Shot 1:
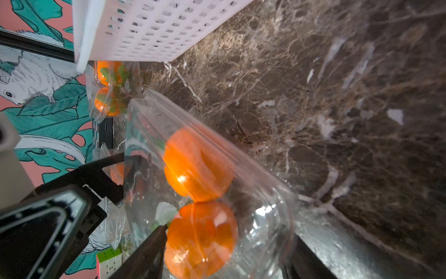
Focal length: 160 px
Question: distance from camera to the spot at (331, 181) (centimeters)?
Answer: 10.2 cm

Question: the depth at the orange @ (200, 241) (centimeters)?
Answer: 9.4 cm

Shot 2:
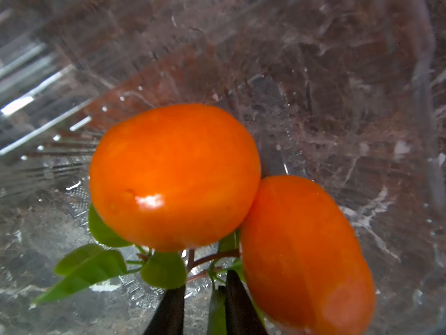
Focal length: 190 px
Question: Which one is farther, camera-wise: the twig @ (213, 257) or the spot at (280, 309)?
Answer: The twig @ (213, 257)

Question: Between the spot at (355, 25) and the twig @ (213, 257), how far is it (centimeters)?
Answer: 15.1 cm

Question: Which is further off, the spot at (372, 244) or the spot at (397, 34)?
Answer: The spot at (372, 244)

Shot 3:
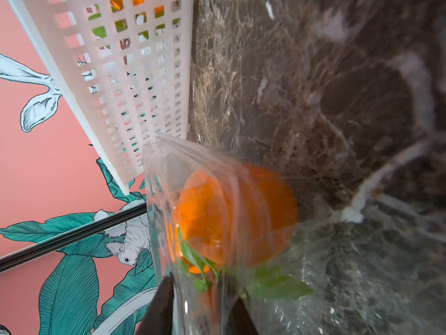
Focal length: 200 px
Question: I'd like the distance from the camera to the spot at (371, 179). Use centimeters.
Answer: 8.7 cm

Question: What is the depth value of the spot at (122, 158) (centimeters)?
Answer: 18.5 cm

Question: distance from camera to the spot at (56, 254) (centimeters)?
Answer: 66.7 cm

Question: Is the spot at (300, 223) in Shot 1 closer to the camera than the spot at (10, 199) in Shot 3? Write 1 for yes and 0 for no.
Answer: 1

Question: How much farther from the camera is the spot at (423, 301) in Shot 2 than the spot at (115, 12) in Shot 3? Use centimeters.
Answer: 5.6 cm

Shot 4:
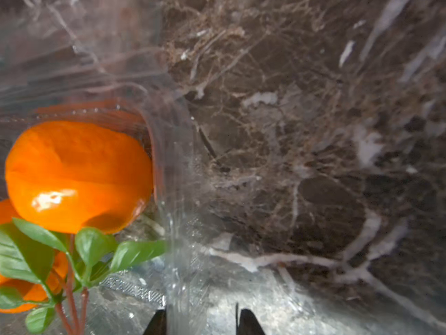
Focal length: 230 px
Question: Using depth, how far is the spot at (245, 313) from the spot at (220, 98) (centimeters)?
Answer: 9.0 cm

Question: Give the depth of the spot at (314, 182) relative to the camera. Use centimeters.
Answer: 10.5 cm

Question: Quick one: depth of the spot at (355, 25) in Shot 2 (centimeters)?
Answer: 11.6 cm

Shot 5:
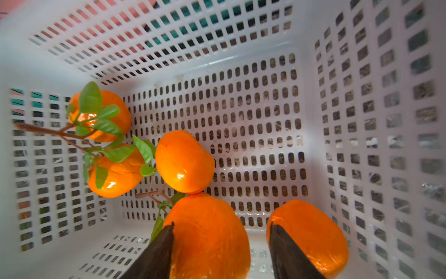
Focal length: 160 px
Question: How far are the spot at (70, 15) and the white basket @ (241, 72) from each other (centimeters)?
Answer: 16.1 cm

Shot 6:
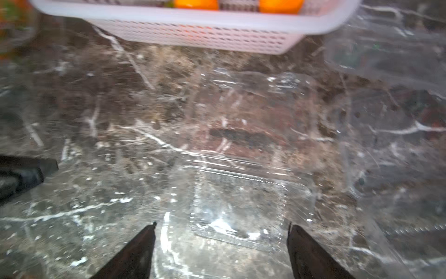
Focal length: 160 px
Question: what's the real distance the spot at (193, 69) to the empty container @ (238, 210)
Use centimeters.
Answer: 22.2 cm

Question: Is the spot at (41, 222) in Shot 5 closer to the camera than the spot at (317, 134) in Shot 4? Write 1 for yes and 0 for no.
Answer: 0

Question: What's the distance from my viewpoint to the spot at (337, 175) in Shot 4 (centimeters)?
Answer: 10.2 cm

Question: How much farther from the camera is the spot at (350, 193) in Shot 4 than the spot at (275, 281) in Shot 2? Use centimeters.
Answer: 2.9 cm

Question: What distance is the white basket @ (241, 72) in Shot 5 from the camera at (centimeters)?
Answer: 17.7 cm

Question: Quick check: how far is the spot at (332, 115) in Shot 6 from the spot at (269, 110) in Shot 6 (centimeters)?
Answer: 8.8 cm

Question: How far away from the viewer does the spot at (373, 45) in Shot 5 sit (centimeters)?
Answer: 8.8 cm

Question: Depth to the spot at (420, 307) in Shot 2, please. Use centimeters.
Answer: 16.3 cm

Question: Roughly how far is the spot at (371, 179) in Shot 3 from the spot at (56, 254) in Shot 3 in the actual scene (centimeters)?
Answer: 93.6 cm

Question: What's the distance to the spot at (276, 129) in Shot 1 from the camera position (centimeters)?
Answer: 12.8 cm

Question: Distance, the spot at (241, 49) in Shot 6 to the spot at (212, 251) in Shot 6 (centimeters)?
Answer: 29.1 cm

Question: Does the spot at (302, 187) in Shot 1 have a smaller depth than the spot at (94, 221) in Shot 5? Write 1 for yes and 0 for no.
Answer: 1

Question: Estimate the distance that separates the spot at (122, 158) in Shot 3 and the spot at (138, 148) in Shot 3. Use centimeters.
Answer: 2.0 cm

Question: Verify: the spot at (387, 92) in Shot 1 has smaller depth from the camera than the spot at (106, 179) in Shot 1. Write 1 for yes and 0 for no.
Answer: 1

